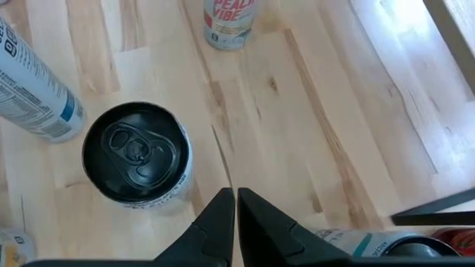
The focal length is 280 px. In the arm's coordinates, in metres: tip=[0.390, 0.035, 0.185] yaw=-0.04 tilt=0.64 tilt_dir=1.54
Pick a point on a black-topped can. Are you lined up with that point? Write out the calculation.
Black-topped can: pixel (137, 150)
Where the gripper would land if it went straight down: (225, 223)
Offset right in the image ~ -0.050 m
Offset up in the image ~ 0.030 m
Image right, in the arm's axes = (cos(yaw), sin(yaw)) = (cos(-0.04), sin(-0.04)) = (0.999, -0.040)
Image up, in the arm's axes = (-sin(yaw), cos(yaw)) = (0.040, 0.999)
Move = offset right * image right + offset up * image up = -0.050 * (0.999, -0.040) + 0.030 * (0.040, 0.999) = (-0.049, 0.032) m
Goal = tip + move = (0.390, 0.035) + (-0.049, 0.032) = (0.341, 0.067) m
Distance to move = sqrt((-0.049)**2 + 0.032**2) = 0.059 m
Lined up (within 0.02 m)? 0.059 >= 0.02, so no
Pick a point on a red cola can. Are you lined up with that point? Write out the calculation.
Red cola can: pixel (470, 241)
Where the gripper would land if it went straight down: (225, 223)
Offset right in the image ~ 0.221 m
Offset up in the image ~ -0.017 m
Image right, in the arm's axes = (cos(yaw), sin(yaw)) = (cos(-0.04), sin(-0.04)) = (0.999, -0.040)
Image up, in the arm's axes = (-sin(yaw), cos(yaw)) = (0.040, 0.999)
Move = offset right * image right + offset up * image up = 0.221 * (0.999, -0.040) + (-0.017) * (0.040, 0.999) = (0.220, -0.026) m
Goal = tip + move = (0.390, 0.035) + (0.220, -0.026) = (0.610, 0.009) m
Distance to move = sqrt(0.220**2 + (-0.026)**2) = 0.222 m
Lined up (within 0.02 m)? 0.222 >= 0.02, so no
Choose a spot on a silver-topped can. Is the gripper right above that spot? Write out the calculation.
Silver-topped can: pixel (229, 14)
Where the gripper would land if it went straight down: (225, 223)
Offset right in the image ~ 0.004 m
Offset up in the image ~ 0.197 m
Image right, in the arm's axes = (cos(yaw), sin(yaw)) = (cos(-0.04), sin(-0.04)) = (0.999, -0.040)
Image up, in the arm's axes = (-sin(yaw), cos(yaw)) = (0.040, 0.999)
Move = offset right * image right + offset up * image up = 0.004 * (0.999, -0.040) + 0.197 * (0.040, 0.999) = (0.012, 0.197) m
Goal = tip + move = (0.390, 0.035) + (0.012, 0.197) = (0.402, 0.232) m
Distance to move = sqrt(0.012**2 + 0.197**2) = 0.197 m
Lined up (within 0.02 m)? 0.197 >= 0.02, so no
